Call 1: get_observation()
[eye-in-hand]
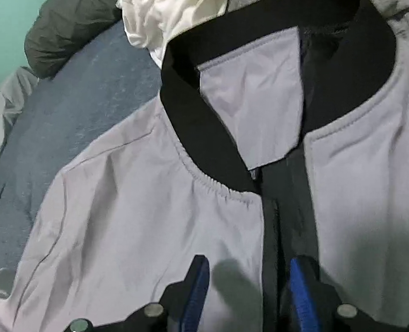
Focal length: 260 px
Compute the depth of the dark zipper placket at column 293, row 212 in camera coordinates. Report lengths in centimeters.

~11.7 cm

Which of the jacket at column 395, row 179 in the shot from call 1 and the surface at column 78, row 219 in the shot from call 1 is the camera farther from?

The surface at column 78, row 219 in the shot from call 1

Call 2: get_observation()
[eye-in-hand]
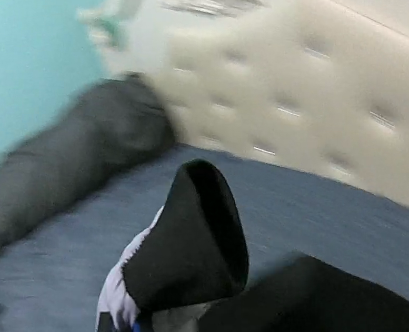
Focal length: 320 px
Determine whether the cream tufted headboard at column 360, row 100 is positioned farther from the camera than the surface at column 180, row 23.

Nope

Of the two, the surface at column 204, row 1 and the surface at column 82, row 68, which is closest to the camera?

The surface at column 204, row 1

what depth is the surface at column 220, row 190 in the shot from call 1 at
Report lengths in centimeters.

~14.7 cm

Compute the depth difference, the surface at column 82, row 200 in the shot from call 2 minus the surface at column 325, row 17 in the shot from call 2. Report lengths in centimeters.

~46.9 cm

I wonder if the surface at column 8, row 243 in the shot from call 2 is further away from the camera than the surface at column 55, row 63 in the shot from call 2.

Nope

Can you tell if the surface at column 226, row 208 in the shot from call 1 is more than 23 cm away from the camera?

Nope

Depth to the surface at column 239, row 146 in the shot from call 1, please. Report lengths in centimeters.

~15.8 cm

